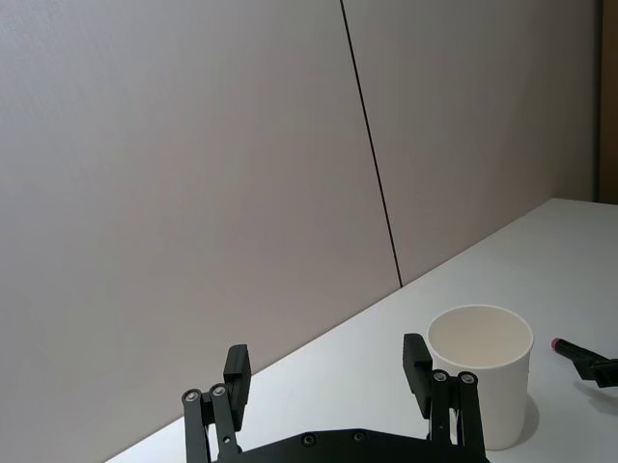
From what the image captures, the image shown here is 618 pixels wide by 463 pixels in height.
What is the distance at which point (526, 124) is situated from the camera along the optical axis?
714 millimetres

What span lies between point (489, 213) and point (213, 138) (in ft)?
1.726

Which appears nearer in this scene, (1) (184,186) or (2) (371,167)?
(1) (184,186)

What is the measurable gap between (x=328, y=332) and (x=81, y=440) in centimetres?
33.8

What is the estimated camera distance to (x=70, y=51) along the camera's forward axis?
373mm

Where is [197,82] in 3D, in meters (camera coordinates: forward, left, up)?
(0.435, 0.130, 0.165)

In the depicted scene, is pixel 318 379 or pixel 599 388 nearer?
pixel 599 388

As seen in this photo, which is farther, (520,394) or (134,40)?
(134,40)

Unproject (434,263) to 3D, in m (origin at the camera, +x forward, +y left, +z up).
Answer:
(0.667, -0.217, -0.067)

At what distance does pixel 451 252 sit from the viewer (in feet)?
2.241

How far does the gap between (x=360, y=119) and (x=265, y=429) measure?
42.2 cm

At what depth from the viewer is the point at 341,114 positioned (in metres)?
0.529

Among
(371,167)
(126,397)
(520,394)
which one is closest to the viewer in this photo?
(520,394)

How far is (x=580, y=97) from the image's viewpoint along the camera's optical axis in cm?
77.9

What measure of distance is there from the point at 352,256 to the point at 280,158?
0.619 feet

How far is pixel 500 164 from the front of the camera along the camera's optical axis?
0.700m

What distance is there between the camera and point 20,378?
1.325 ft

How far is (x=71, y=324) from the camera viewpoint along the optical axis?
41.8cm

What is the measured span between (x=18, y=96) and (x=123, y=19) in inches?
5.01

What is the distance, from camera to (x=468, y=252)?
0.687m

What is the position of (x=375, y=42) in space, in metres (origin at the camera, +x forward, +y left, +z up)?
(0.532, -0.091, 0.257)

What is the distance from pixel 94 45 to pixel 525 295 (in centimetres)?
62.1

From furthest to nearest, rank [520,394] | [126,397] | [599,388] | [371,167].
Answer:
[371,167] > [126,397] > [599,388] > [520,394]
